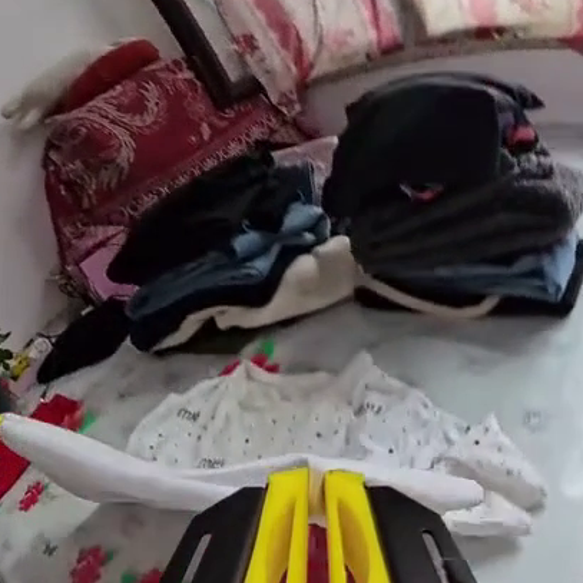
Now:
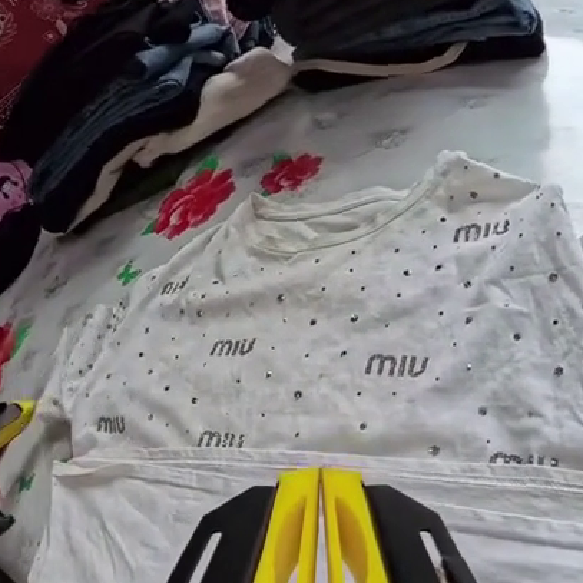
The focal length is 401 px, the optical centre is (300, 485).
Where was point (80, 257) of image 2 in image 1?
[153, 377]
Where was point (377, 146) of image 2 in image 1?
[384, 393]
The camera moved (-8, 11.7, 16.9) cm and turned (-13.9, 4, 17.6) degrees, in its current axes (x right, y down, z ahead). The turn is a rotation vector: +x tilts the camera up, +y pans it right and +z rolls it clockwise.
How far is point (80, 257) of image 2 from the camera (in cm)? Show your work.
Same point in image 1: (153, 377)
Lens distortion: too large to triangulate
Depth by eye ~ 67.3 cm
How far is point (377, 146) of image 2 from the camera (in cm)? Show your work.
Same point in image 1: (384, 393)
Lens distortion: too large to triangulate
Depth by eye ~ 40.6 cm
